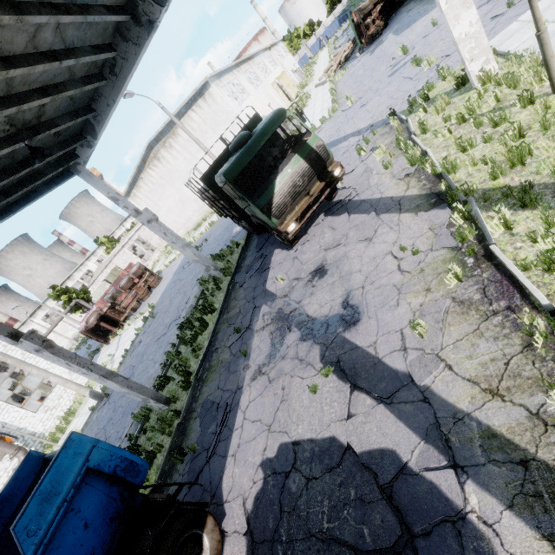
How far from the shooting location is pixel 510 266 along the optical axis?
4234 mm

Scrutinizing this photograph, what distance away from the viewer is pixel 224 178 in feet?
27.2

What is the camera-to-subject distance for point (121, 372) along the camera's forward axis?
17406mm

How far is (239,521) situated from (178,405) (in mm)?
5198

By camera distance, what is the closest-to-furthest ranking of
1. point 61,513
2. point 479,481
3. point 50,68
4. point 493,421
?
point 479,481, point 493,421, point 61,513, point 50,68

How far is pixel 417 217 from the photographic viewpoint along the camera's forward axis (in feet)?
21.3

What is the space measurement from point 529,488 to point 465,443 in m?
0.65

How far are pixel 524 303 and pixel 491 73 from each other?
761 cm

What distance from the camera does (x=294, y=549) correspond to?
4.11 metres

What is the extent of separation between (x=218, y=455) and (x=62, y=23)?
427 inches

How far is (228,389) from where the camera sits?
787 cm

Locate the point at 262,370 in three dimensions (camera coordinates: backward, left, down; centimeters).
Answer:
(-730, 40, 245)

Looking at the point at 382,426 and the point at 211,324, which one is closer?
the point at 382,426

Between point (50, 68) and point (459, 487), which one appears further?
point (50, 68)

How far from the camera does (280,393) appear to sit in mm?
6309

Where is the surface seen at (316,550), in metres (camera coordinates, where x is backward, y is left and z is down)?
(-3.90, -0.55, 3.84)

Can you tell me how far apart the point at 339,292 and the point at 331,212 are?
4035mm

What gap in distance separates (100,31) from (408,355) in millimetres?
11507

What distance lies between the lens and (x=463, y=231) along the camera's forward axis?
513cm

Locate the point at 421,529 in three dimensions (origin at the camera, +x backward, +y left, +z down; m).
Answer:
(-3.27, -1.69, 2.97)

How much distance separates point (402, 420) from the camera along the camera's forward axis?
414cm

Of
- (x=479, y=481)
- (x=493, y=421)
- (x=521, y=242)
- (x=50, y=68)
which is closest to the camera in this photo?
(x=479, y=481)

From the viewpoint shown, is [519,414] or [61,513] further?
[61,513]
